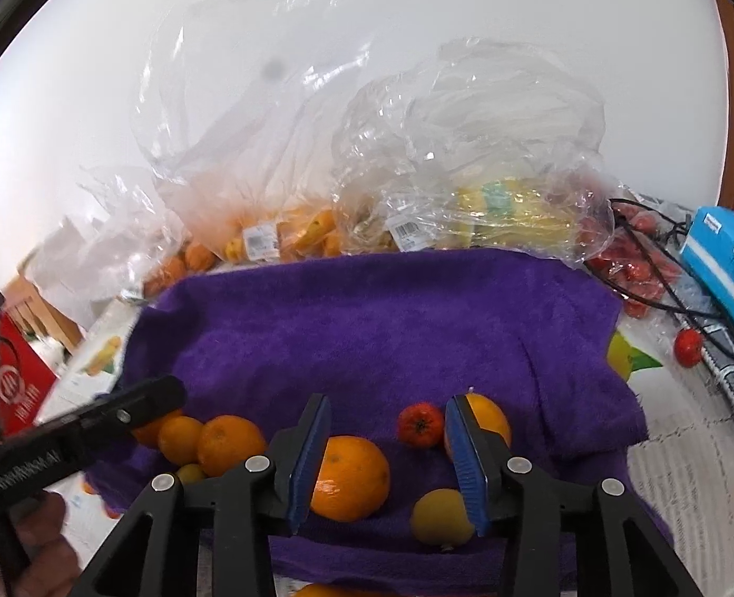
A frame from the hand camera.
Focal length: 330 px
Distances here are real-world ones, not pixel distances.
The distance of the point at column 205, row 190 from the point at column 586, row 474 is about 12.9 in.
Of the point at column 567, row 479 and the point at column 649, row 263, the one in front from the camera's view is the point at column 567, row 479.
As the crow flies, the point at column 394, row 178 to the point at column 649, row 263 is 8.6 in.
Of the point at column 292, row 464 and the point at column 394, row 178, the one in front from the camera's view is the point at column 292, row 464.
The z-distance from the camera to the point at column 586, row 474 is 4.1 in.
